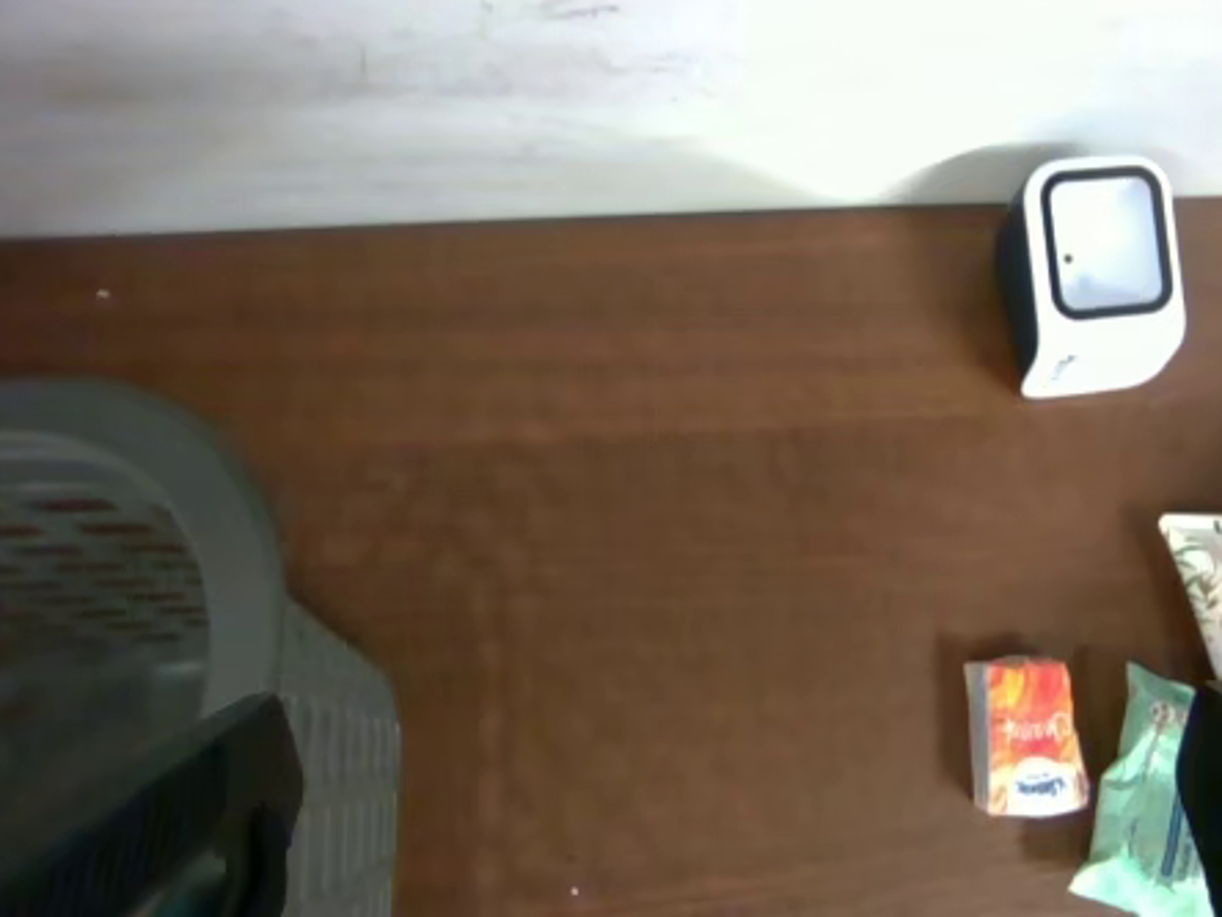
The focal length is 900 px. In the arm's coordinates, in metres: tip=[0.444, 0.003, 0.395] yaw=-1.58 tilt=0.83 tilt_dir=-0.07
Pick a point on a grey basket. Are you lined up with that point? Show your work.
Grey basket: at (78, 612)
Going straight down, the gripper lands at: (689, 768)
Offset right in the picture ≈ -0.270 m
Offset up in the picture ≈ 0.059 m
Picture right, in the arm's axes = (cos(yaw), sin(yaw)) = (cos(-1.58), sin(-1.58)) = (-0.009, -1.000)
Picture up, in the arm's axes = (-sin(yaw), cos(yaw)) = (1.000, -0.009)
Move = offset right * picture right + offset up * picture up = -0.270 * (-0.009, -1.000) + 0.059 * (1.000, -0.009) = (0.061, 0.269) m
New position = tip + move = (0.444, 0.003) + (0.061, 0.269) = (0.505, 0.272) m
Length of the move = sqrt(0.061^2 + 0.269^2) = 0.276 m
Lined up (within 0.02 m)? 0.276 >= 0.02, so no
